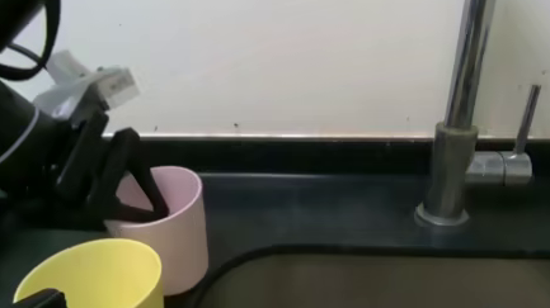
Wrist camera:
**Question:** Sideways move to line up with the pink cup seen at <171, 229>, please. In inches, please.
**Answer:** Something like 3 inches to the left.

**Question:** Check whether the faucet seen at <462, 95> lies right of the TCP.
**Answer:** yes

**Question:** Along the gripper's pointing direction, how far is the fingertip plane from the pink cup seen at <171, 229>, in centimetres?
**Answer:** The pink cup seen at <171, 229>: 17 centimetres.

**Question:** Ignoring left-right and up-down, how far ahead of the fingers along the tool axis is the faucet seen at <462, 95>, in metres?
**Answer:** 0.28 metres forward.

